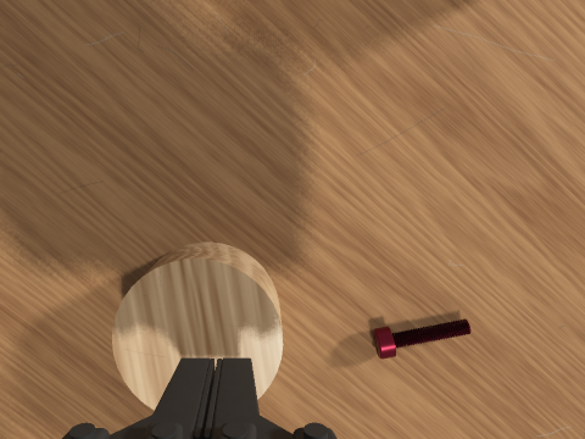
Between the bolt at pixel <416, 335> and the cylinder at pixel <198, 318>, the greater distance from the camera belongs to the bolt.
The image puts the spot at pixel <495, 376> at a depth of 0.191 m.
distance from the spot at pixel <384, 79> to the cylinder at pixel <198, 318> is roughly 0.106 m
